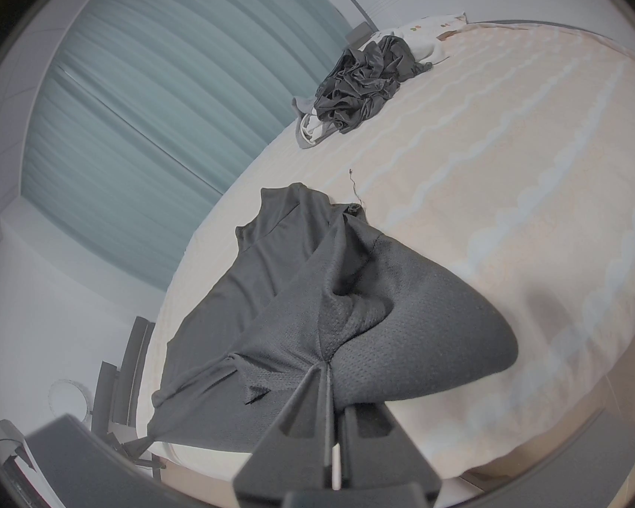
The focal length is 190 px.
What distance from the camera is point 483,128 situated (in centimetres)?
13.9

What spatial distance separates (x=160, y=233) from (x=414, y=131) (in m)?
2.30

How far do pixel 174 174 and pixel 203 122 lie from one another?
0.51 meters

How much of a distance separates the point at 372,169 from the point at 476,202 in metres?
0.14

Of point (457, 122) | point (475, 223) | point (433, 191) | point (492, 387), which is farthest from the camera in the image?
point (457, 122)

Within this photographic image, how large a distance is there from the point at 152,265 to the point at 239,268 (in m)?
2.46

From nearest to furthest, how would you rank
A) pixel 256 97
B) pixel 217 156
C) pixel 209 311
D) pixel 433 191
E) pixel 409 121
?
pixel 433 191 < pixel 409 121 < pixel 209 311 < pixel 256 97 < pixel 217 156

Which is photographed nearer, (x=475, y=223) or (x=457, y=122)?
(x=475, y=223)

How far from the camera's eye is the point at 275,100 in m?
1.24

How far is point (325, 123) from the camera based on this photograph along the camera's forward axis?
39.0 centimetres

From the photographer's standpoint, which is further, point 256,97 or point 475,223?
point 256,97

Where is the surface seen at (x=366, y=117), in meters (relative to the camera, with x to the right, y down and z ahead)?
(0.093, -0.269, 0.329)

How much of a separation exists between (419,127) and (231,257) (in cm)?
41.9

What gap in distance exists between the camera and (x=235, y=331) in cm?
23.0

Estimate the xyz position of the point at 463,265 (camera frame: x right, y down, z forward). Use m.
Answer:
(0.092, 0.006, 0.104)

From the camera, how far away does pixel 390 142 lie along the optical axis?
0.24 meters

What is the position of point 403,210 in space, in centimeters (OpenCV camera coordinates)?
(7.7, -4.0, 16.3)

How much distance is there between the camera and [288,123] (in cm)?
138.1

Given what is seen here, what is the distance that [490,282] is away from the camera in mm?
87

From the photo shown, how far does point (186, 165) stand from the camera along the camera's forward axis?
1.38 meters

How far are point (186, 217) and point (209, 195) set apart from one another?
1.141 ft

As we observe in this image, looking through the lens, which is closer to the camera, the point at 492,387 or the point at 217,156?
the point at 492,387

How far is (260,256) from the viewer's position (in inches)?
10.61
